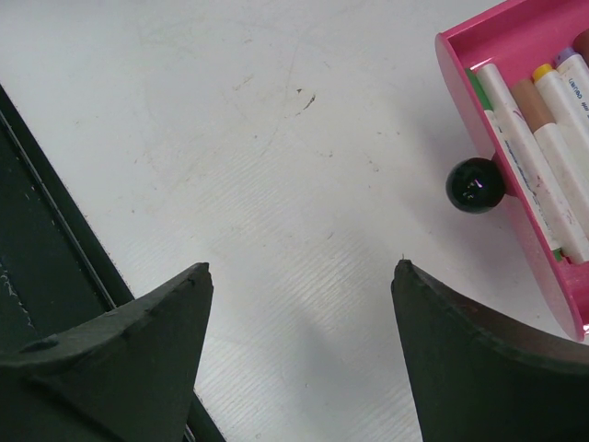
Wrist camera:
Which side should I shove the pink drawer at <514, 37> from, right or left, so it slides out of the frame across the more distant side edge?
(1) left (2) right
2
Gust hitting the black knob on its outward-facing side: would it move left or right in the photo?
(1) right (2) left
2
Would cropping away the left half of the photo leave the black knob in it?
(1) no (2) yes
2
